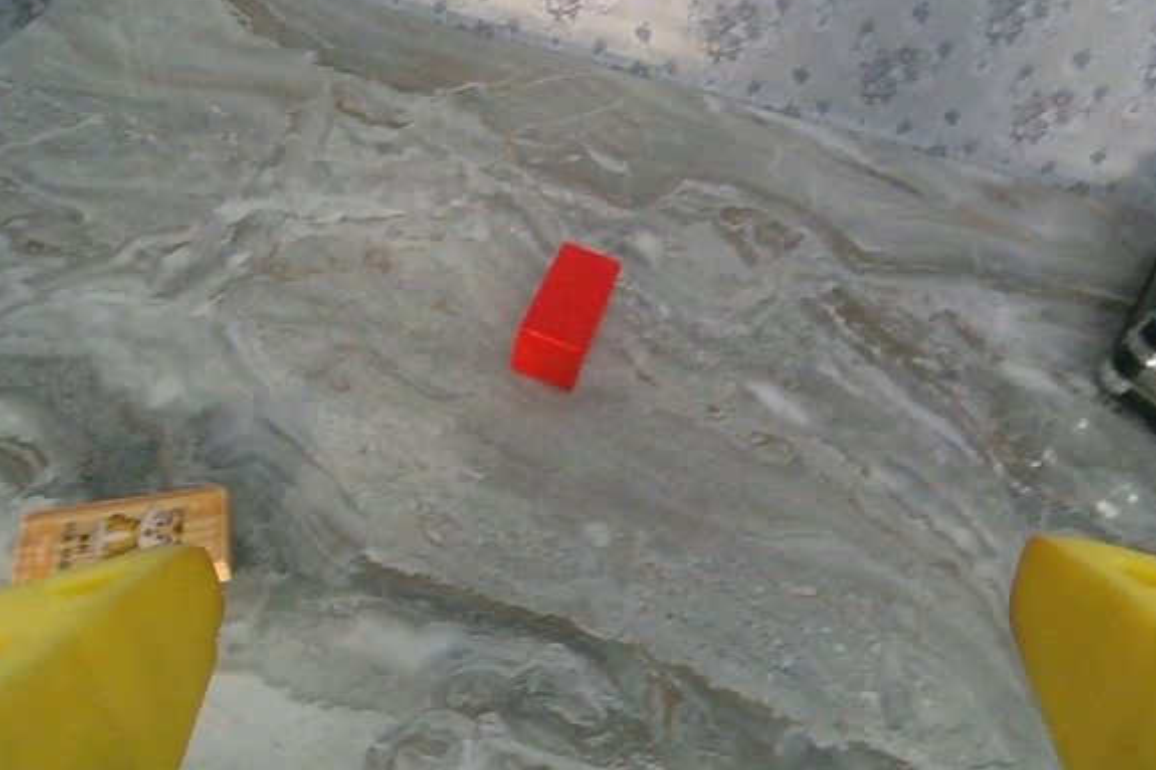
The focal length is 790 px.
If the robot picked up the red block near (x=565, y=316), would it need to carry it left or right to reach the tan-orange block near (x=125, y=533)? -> Left.
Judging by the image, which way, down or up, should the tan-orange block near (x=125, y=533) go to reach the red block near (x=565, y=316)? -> Up.
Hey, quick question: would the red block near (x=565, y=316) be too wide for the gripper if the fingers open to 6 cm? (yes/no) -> No.
